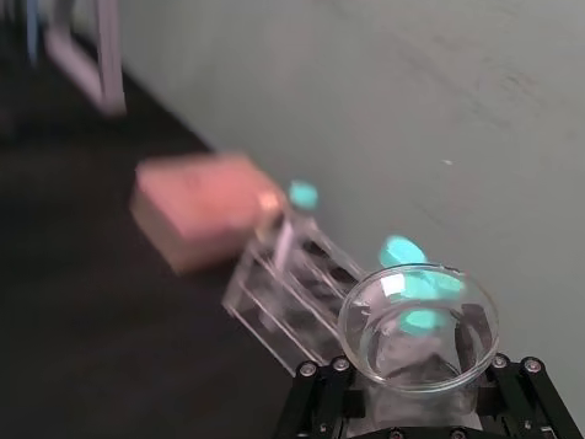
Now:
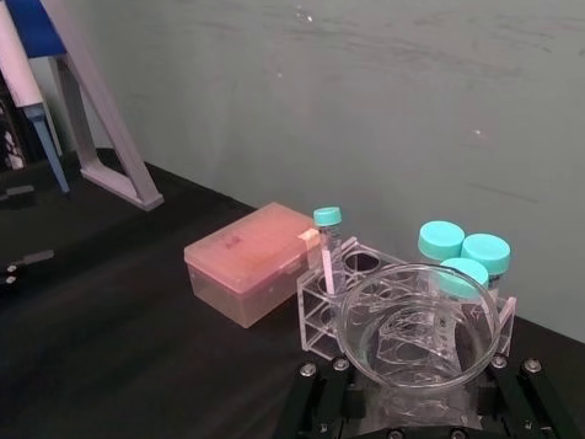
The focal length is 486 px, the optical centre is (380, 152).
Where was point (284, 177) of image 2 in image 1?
[244, 127]
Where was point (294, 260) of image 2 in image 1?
[245, 221]
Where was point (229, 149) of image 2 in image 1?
[199, 77]
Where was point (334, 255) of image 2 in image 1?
[296, 233]
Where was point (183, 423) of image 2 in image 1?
[85, 344]
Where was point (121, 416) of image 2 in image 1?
[21, 315]
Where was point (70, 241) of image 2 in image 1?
[15, 112]
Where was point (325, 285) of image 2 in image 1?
[274, 258]
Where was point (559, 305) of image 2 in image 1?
hidden
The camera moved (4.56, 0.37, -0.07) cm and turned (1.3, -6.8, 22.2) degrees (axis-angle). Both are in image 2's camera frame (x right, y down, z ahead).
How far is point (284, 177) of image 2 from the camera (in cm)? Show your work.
Same point in image 1: (244, 127)
Lens distortion: small
Without the rotation = (244, 127) rotated by (-1.3, 6.8, -22.2) degrees = (306, 179)
Parallax in x = 306 - 284 = 22 px
Pixels from centre = 306 - 380 = -74 px
Depth = (focal length · move right - pixels from centre · move ahead) / parallax = (486 · 4.56 - (-74) · (-0.07)) / 22 = (2216.16 - 5.18) / 22 = 2210.98 / 22 = 100.5 cm
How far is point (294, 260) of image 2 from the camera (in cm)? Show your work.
Same point in image 1: (245, 221)
Lens distortion: small
Without the rotation = (245, 221) rotated by (-1.3, 6.8, -22.2) degrees = (341, 265)
Parallax in x = 341 - 294 = 47 px
Pixels from centre = 341 - 380 = -39 px
Depth = (focal length · move right - pixels from centre · move ahead) / parallax = (486 · 4.56 - (-39) · (-0.07)) / 47 = (2216.16 - 2.73) / 47 = 2213.43 / 47 = 47.1 cm
